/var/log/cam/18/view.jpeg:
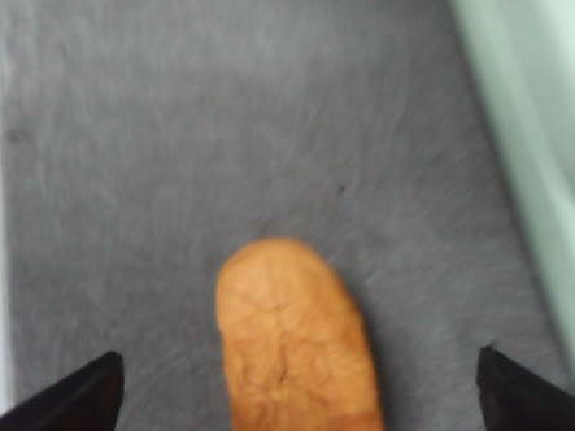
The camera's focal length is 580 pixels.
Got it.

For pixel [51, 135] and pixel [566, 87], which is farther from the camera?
Pixel [51, 135].
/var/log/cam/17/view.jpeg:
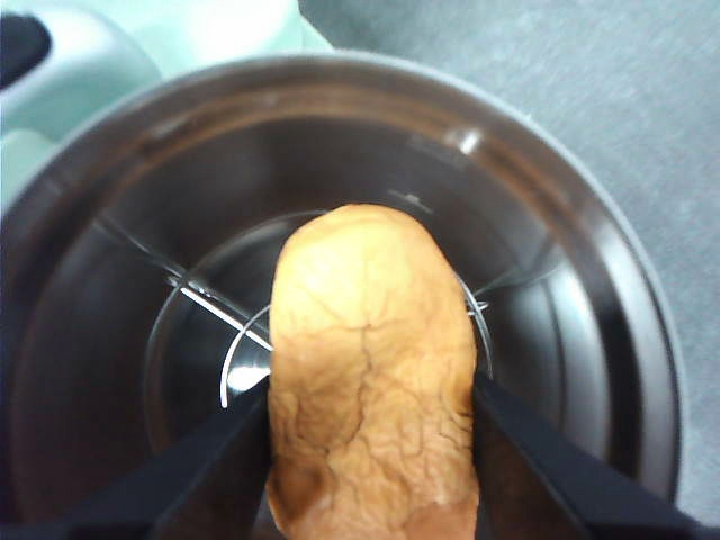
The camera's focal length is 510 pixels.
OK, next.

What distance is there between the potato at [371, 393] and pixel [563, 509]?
4.1 cm.
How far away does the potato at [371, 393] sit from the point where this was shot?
10.0 cm.
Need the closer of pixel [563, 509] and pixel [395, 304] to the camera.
Pixel [563, 509].
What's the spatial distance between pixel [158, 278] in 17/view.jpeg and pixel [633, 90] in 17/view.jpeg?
26.2 cm.
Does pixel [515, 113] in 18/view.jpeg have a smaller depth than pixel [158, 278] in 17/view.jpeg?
No.
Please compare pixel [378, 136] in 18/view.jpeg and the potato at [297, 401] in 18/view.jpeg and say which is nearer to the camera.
The potato at [297, 401] in 18/view.jpeg.
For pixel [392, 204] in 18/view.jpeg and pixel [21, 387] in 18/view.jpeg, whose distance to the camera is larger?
Pixel [392, 204] in 18/view.jpeg.
